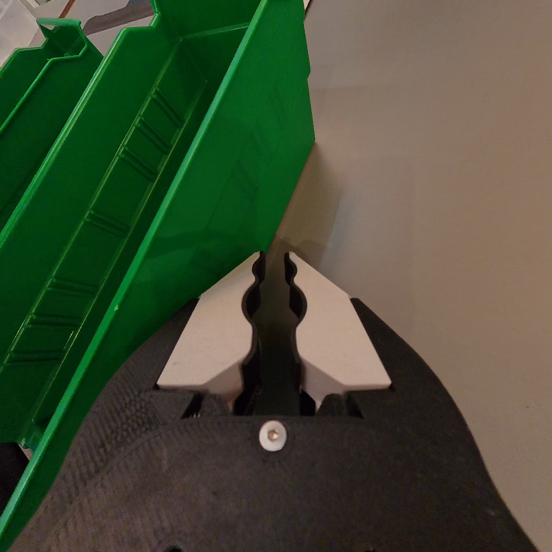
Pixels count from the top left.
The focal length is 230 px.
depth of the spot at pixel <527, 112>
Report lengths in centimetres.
14.1

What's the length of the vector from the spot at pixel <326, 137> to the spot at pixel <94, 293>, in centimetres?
21.1

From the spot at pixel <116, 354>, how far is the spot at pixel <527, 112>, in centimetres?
25.4

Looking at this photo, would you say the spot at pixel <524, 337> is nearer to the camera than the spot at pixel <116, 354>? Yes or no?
No

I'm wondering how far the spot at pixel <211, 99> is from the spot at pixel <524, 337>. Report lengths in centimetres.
25.4

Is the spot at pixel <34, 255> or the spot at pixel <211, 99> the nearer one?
spot at pixel <34, 255>

